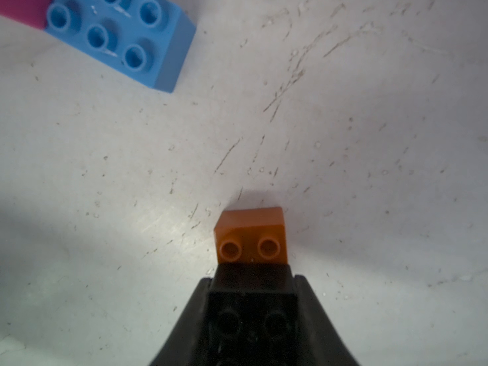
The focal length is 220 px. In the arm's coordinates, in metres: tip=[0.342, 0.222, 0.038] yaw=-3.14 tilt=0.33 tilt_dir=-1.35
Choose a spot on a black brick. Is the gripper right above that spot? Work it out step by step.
Black brick: pixel (252, 312)
Spot straight below the gripper: (252, 290)
Gap right in the picture ≈ 0.002 m
Gap up in the picture ≈ 0.004 m
Picture right, in the arm's axes = (cos(yaw), sin(yaw)) = (cos(-3.14), sin(-3.14)) = (-1.000, -0.002)
Picture up, in the arm's axes = (-sin(yaw), cos(yaw)) = (0.002, -1.000)
Move = gap right · picture right + gap up · picture up = 0.002 · (-1.000, -0.002) + 0.004 · (0.002, -1.000) = (-0.002, -0.004) m
New position = tip + move = (0.342, 0.222) + (-0.002, -0.004) = (0.340, 0.218) m
Length of the move = √((-0.002)² + (-0.004)²) = 0.004 m
Lined up (within 0.02 m)? 0.004 < 0.02, so yes
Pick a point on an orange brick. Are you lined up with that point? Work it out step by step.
Orange brick: pixel (252, 234)
Spot straight below the gripper: (252, 290)
Gap right in the picture ≈ 0.000 m
Gap up in the picture ≈ 0.021 m
Picture right, in the arm's axes = (cos(yaw), sin(yaw)) = (cos(-3.14), sin(-3.14)) = (-1.000, -0.002)
Picture up, in the arm's axes = (-sin(yaw), cos(yaw)) = (0.002, -1.000)
Move = gap right · picture right + gap up · picture up = 0.000 · (-1.000, -0.002) + 0.021 · (0.002, -1.000) = (0.000, -0.021) m
New position = tip + move = (0.342, 0.222) + (0.000, -0.021) = (0.342, 0.201) m
Length of the move = √(0.000² + (-0.021)²) = 0.021 m
Lined up (within 0.02 m)? 0.021 ≥ 0.02, so no
